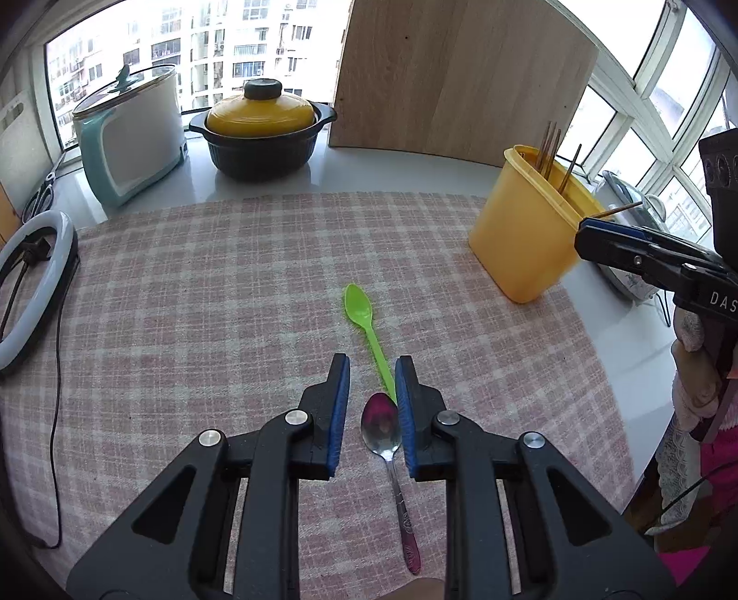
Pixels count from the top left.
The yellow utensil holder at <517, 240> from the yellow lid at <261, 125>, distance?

0.315 metres

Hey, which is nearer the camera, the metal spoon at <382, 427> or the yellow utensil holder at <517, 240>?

The metal spoon

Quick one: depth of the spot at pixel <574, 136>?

0.662 metres

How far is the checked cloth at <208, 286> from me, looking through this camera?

0.240 metres

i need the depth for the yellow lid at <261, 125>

0.270 metres

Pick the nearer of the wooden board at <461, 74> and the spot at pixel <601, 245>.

The spot at pixel <601, 245>

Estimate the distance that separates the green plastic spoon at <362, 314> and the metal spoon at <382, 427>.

0.103 metres

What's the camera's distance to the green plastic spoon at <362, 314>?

0.257 metres

